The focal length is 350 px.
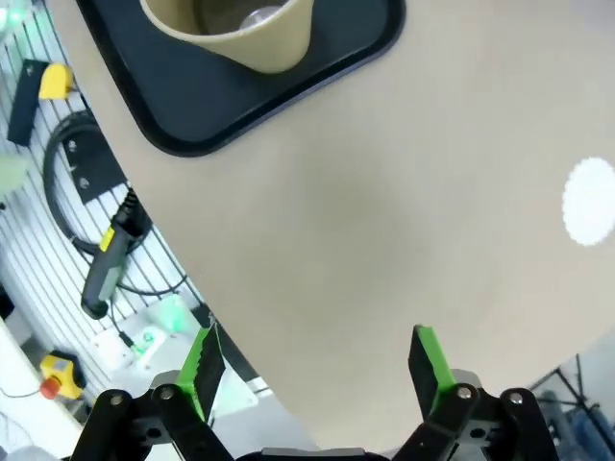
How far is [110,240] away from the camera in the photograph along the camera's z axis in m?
0.43

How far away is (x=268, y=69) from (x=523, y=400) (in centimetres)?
26.6

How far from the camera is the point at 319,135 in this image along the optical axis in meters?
0.29

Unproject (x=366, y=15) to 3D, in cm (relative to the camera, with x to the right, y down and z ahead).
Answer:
(4.6, -19.3, 25.5)

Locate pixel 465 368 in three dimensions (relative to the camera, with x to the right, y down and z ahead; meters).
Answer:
(0.177, 0.149, 0.359)

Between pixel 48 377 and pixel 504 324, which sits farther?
pixel 48 377

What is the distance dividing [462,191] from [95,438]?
31.9 centimetres

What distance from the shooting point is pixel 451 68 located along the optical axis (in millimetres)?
268

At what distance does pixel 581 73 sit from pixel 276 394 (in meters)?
0.49

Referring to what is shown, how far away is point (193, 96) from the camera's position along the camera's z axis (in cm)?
28.1

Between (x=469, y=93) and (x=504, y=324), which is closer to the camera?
(x=469, y=93)

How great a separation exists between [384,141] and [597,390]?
2.10 metres

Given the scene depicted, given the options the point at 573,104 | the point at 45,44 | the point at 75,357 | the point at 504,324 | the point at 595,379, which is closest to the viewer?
the point at 573,104

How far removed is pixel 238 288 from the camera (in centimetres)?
33.8

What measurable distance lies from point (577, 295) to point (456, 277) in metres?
0.17

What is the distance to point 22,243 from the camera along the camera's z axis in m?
0.49

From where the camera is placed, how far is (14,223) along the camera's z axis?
48.2 centimetres

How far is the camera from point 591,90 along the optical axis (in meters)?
0.26

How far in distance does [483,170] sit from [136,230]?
1.421 ft

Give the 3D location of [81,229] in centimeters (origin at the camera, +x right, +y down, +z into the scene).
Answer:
(-37.2, -1.7, 47.5)

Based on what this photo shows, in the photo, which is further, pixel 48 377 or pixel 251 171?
pixel 48 377

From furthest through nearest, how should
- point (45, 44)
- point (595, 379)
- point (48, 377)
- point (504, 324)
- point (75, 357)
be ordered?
point (595, 379) > point (75, 357) > point (48, 377) > point (45, 44) > point (504, 324)

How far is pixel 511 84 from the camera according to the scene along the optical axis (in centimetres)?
26.8
